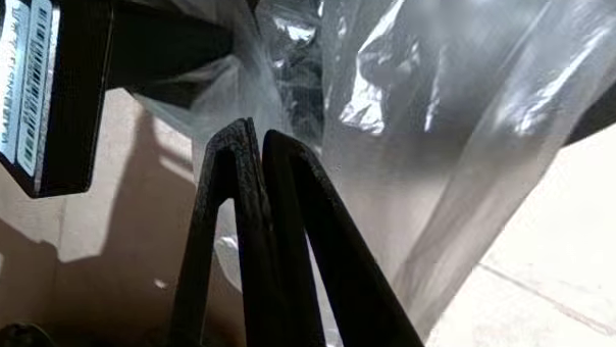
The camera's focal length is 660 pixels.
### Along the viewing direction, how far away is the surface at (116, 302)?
About 68.4 cm.

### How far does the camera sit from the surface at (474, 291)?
About 50.5 cm.

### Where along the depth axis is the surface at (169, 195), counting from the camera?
About 60.8 cm.

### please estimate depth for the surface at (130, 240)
About 64.7 cm.

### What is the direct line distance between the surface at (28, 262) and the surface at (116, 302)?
About 13.7 cm.

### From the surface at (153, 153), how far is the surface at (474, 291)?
About 30.0 cm.

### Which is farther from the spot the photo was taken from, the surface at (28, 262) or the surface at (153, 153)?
The surface at (28, 262).

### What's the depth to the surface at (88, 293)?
About 70.1 cm.

